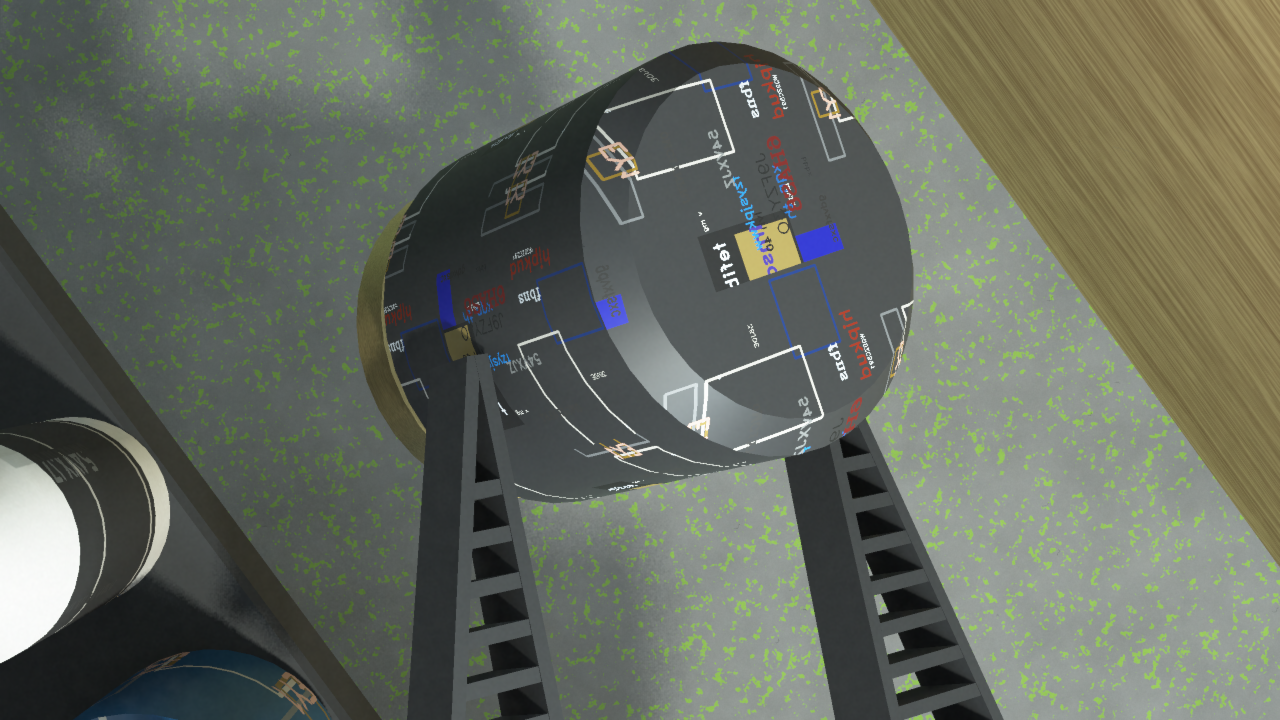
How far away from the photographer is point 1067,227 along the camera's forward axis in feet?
3.528

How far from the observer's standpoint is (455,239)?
1.241 feet

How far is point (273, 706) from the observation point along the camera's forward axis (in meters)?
0.452

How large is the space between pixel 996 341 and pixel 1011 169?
4.29 inches

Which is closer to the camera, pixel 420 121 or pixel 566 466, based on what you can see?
pixel 566 466

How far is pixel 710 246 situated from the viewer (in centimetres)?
35.0

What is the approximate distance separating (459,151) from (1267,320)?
498 millimetres

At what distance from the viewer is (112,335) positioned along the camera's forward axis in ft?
3.802

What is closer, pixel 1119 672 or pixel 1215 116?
pixel 1215 116

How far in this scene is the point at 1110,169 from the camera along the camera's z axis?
2.995 feet

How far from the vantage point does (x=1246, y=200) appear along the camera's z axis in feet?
2.494

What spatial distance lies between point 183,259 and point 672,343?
863 millimetres

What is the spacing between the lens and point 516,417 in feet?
1.232

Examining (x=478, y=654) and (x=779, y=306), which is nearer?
(x=779, y=306)

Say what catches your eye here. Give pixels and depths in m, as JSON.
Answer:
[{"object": "jar", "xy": [652, 278], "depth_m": 0.341}]

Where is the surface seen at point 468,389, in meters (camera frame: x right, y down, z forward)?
(-0.032, 0.005, 0.365)

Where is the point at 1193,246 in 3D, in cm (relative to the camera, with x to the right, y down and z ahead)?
(24.4, -5.0, 87.2)

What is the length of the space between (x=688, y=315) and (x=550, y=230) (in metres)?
0.029
